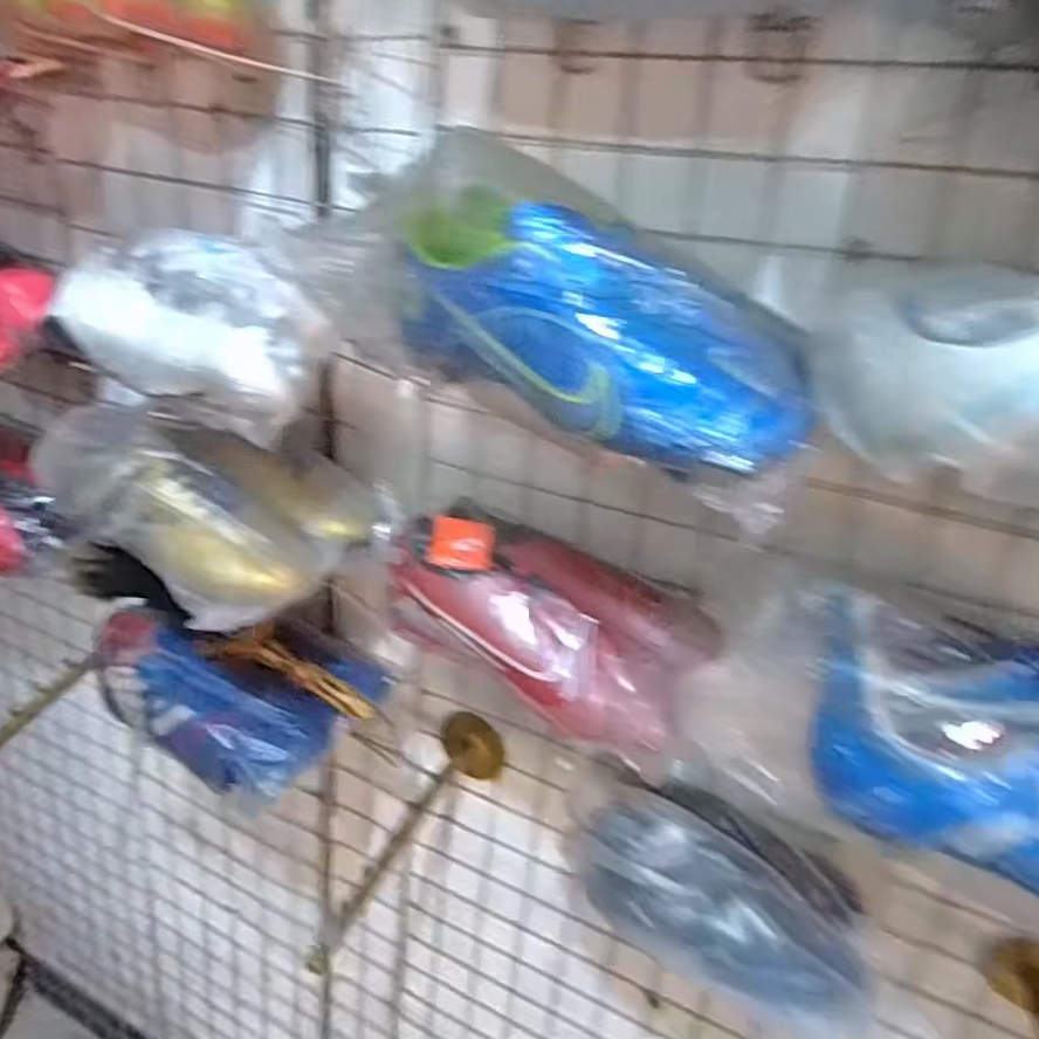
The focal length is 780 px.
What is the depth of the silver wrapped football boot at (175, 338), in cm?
54.2
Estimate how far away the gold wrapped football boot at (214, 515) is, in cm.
61.5
